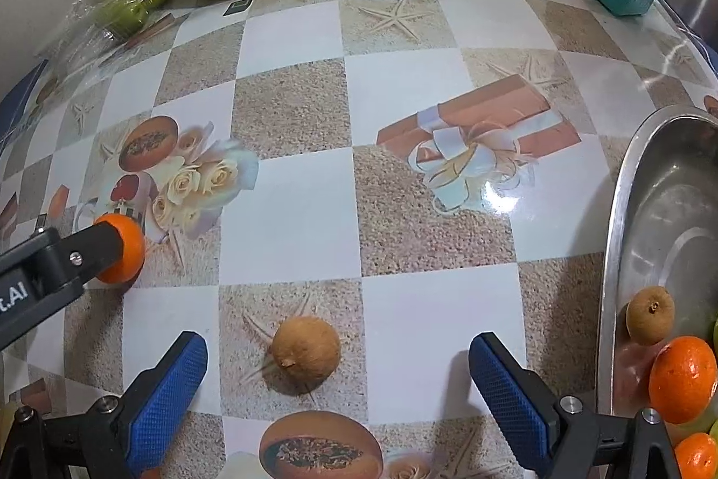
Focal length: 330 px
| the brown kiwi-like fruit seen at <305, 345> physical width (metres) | 0.025 |
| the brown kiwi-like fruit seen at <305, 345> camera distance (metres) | 0.111 |
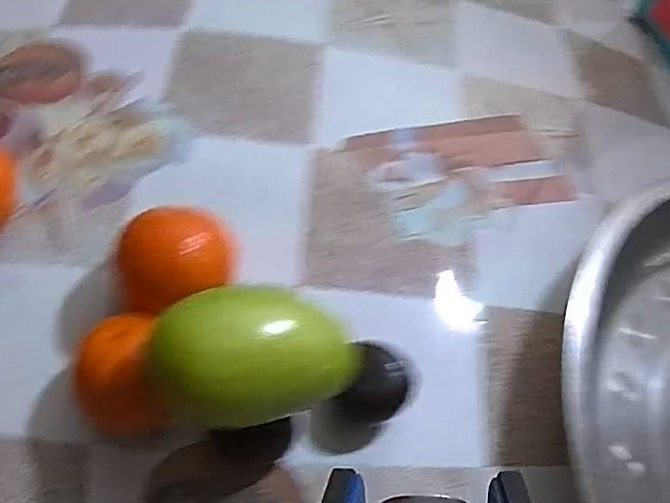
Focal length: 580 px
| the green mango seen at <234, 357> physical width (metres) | 0.035 |
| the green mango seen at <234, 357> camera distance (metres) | 0.129 |
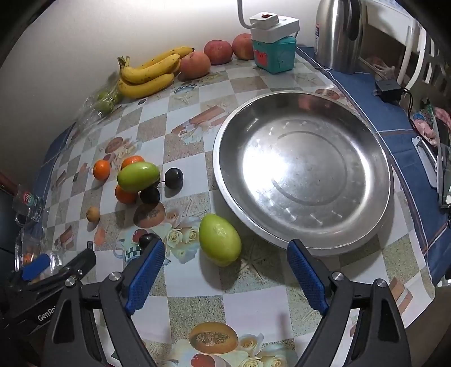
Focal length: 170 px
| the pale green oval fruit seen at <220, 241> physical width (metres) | 0.051 |
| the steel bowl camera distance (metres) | 0.203 |
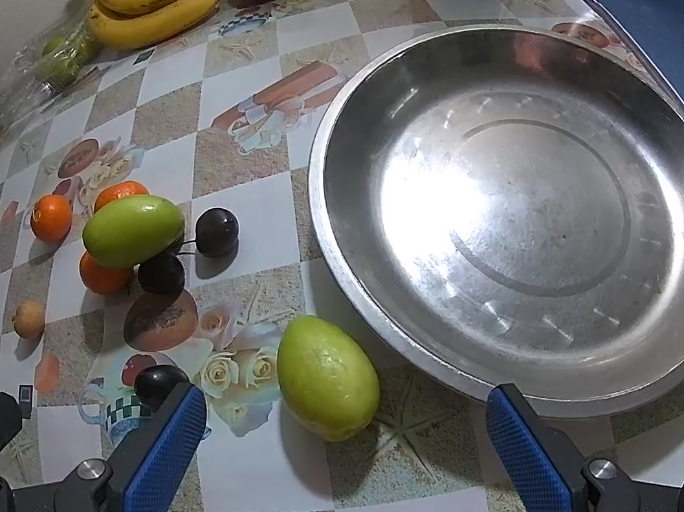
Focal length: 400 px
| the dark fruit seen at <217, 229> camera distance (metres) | 0.201 |
